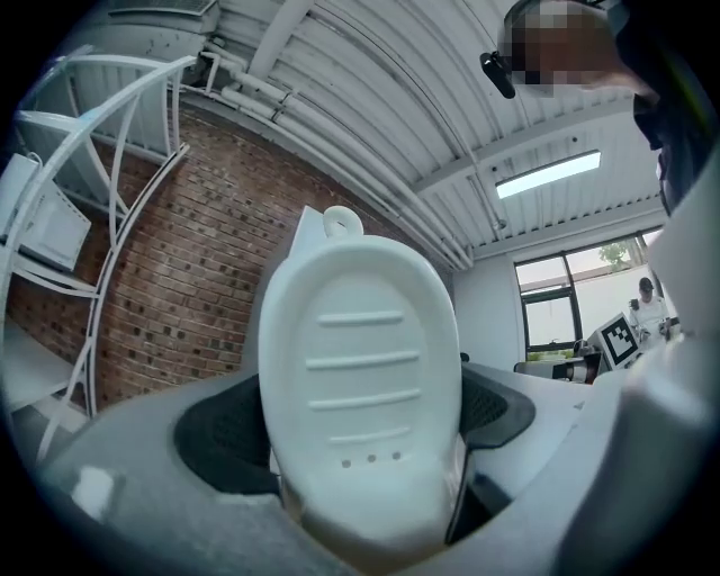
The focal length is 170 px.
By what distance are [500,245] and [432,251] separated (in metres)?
1.269

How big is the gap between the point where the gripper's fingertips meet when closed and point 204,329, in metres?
1.009

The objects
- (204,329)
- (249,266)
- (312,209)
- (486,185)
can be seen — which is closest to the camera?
(312,209)

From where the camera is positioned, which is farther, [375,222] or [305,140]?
[375,222]

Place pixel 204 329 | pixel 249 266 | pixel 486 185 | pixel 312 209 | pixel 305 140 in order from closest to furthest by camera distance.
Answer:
pixel 312 209 → pixel 204 329 → pixel 249 266 → pixel 305 140 → pixel 486 185

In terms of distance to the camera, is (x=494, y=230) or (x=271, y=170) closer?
(x=271, y=170)

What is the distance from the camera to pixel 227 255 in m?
0.817

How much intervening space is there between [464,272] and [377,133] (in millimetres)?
2665

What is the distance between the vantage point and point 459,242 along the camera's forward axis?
2603 millimetres

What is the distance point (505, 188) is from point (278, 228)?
198.3 centimetres

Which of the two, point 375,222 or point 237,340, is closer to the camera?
point 237,340

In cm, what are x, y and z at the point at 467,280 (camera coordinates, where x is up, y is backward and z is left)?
(5.0, -276.4, -195.1)

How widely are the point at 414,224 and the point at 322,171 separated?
122.6cm

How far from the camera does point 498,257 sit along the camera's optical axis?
244.0cm

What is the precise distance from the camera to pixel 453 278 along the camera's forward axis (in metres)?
2.961

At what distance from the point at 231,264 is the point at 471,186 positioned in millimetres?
2433

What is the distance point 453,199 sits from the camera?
185.2 cm

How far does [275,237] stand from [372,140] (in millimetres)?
1303

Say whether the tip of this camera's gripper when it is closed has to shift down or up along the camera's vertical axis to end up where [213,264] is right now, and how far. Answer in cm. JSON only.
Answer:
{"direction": "up", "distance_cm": 15.5}

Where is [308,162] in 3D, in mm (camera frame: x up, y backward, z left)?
(1084, -1290, 455)

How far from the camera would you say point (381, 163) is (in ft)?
4.072

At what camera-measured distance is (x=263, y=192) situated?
99.9 centimetres

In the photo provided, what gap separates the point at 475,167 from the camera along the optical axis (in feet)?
3.938

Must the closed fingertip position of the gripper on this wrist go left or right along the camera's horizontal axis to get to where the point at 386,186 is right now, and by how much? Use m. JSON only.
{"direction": "right", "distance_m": 0.262}

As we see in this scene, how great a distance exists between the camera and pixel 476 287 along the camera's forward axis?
2609 millimetres

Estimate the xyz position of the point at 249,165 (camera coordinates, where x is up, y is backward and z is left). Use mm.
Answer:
(842, -935, 790)

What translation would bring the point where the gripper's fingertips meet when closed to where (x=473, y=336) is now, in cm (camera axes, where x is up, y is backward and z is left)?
(-83.2, -230.7, -186.0)
